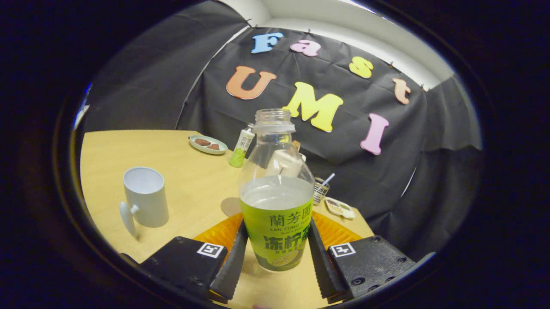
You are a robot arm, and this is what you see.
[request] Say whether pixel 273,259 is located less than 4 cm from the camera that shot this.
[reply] No
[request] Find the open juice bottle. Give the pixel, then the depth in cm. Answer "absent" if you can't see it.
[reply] 276,201, 9.0 cm
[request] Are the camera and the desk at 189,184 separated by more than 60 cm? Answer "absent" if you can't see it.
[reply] No
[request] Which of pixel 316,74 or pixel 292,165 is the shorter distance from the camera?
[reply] Pixel 292,165
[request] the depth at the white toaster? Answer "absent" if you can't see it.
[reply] absent
